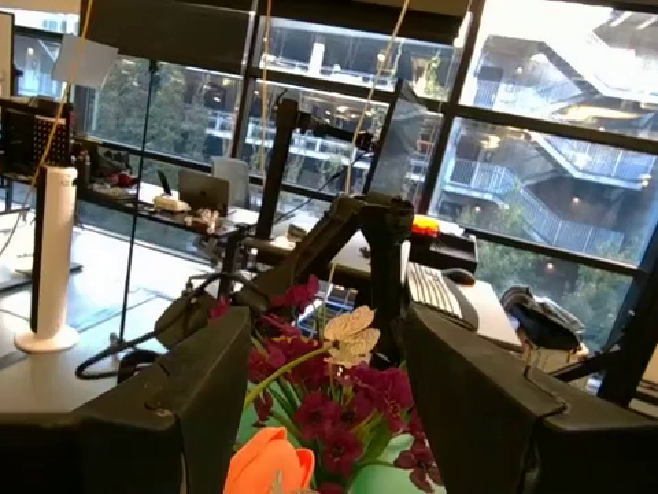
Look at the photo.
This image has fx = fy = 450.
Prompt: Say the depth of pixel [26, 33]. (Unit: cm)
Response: I'd say 332.8 centimetres.

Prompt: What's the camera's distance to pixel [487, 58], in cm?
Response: 326.7 centimetres or so.

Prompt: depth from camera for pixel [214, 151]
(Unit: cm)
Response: About 353.6 centimetres from the camera.

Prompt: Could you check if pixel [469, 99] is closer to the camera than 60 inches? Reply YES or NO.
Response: NO

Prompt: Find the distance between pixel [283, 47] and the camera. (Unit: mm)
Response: It's 3345 millimetres away.

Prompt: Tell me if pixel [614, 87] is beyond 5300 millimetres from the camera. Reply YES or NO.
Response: NO

